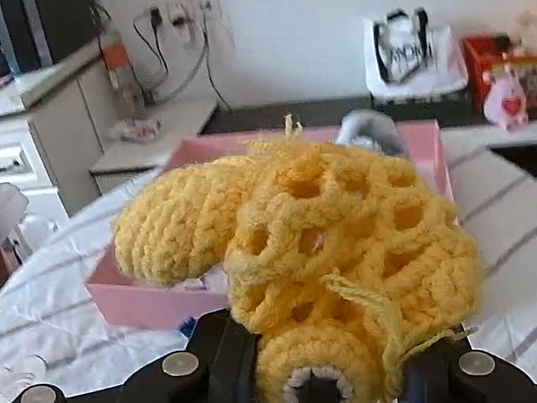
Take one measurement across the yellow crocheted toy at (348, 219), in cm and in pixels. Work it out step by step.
Physical size ≈ 5.0 cm
Edge pixels: (240, 324), (410, 160)
Size in pixels = √((410 - 240)² + (324 - 160)²) = 236 px
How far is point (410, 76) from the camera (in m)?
1.360
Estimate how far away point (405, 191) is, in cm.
9.8
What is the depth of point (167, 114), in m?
1.529
